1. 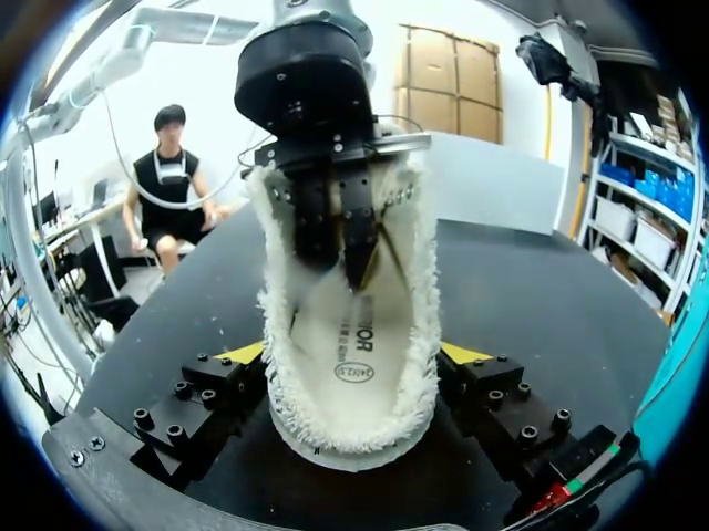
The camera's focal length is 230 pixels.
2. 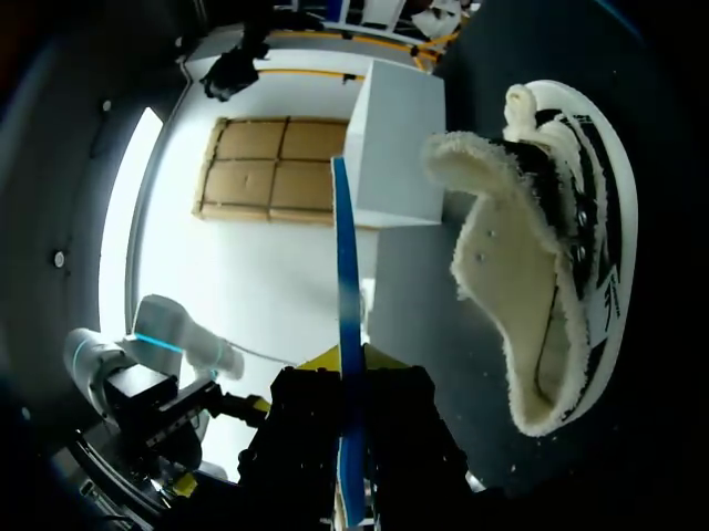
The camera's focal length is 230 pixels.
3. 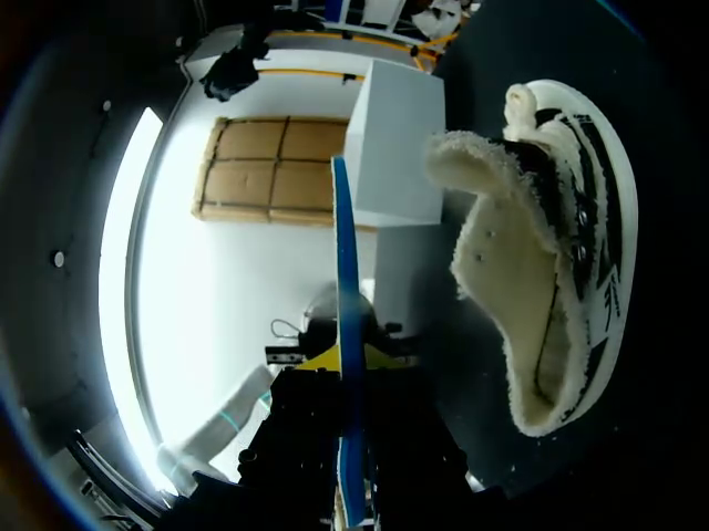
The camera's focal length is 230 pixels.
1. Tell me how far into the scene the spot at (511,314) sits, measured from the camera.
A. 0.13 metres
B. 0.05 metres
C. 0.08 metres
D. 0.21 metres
A.
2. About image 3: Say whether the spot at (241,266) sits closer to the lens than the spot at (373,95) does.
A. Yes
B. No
B.
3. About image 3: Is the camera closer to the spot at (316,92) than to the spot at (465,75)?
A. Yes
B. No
B.
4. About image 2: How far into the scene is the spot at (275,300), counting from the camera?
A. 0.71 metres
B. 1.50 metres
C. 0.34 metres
B.
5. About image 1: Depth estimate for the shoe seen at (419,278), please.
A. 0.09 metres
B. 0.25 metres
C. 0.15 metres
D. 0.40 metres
A.
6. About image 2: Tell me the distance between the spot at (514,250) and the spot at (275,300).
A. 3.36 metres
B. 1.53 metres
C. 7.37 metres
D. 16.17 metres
B.
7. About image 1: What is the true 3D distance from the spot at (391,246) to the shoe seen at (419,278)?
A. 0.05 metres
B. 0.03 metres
A.
